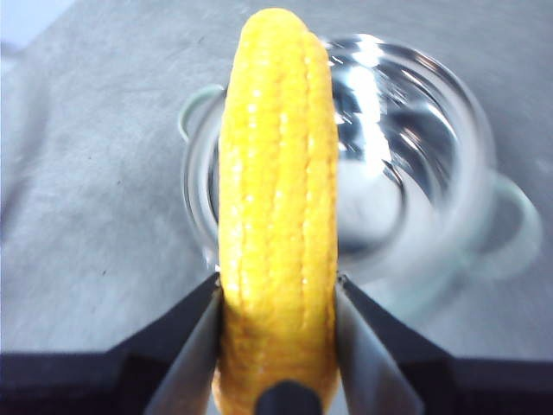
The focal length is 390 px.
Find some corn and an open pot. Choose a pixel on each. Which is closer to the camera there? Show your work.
Corn: at (277, 198), depth ≈ 10.8 cm
Open pot: at (405, 173), depth ≈ 38.3 cm
Depths: 10.8 < 38.3
Closer to the camera: corn
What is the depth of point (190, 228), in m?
0.455
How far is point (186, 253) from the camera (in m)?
0.442
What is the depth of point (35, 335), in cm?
44.0
